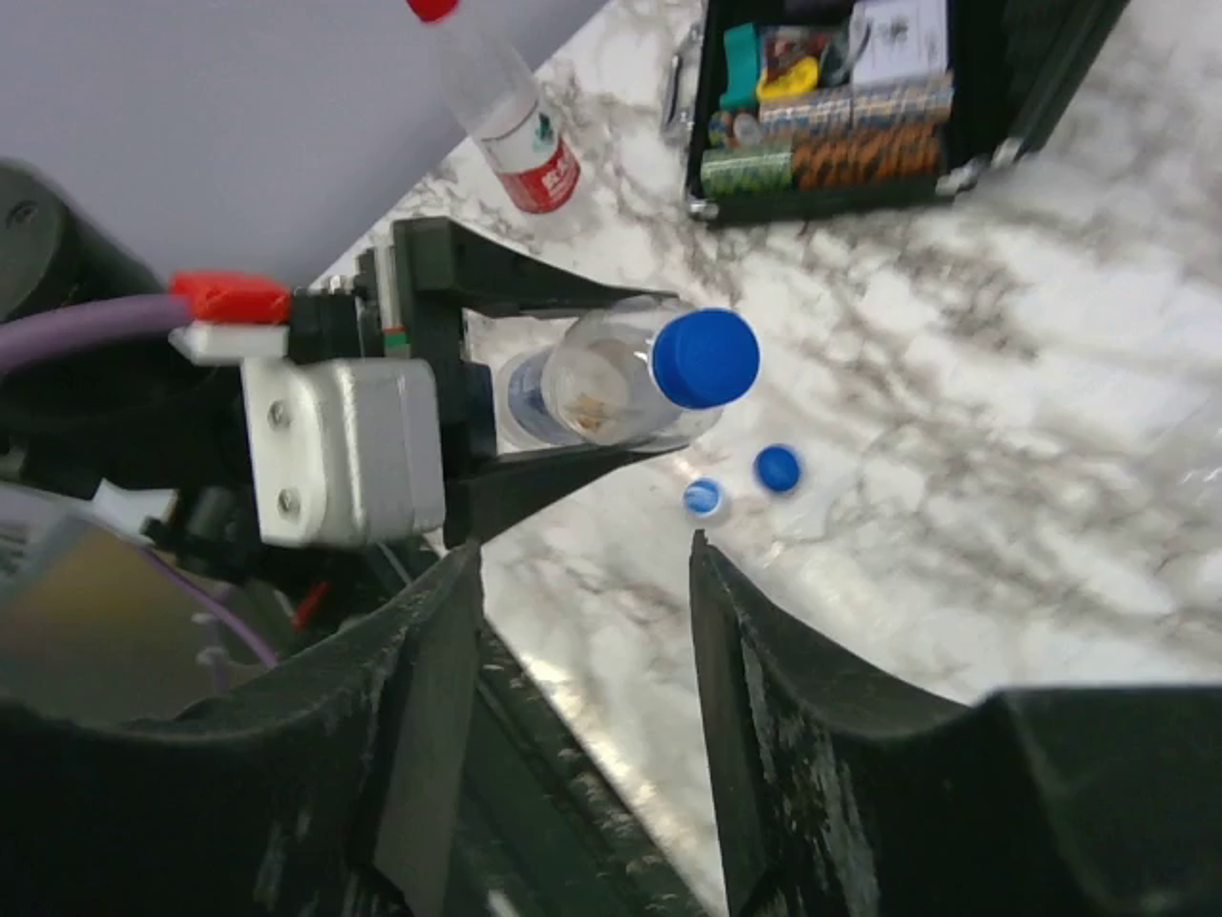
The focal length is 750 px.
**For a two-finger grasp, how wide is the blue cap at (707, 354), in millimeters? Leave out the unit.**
32

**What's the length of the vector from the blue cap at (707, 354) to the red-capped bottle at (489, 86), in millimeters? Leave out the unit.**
374

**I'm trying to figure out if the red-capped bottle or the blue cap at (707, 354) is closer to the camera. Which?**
blue cap

